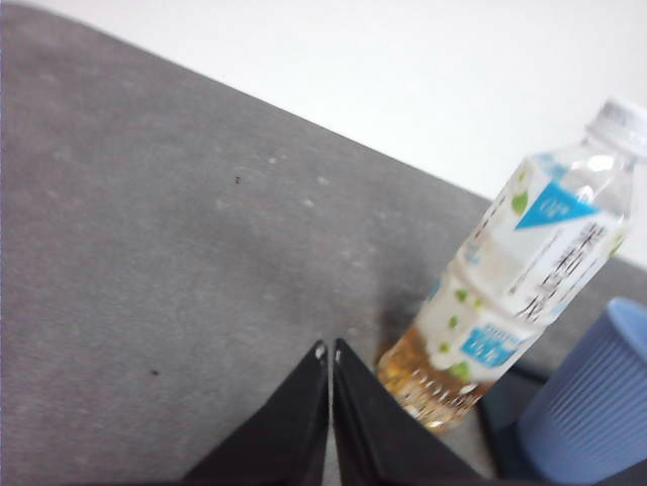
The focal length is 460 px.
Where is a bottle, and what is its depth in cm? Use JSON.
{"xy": [556, 222], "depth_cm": 21.7}
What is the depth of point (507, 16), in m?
0.600
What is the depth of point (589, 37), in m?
0.615
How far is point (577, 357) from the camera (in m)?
0.291
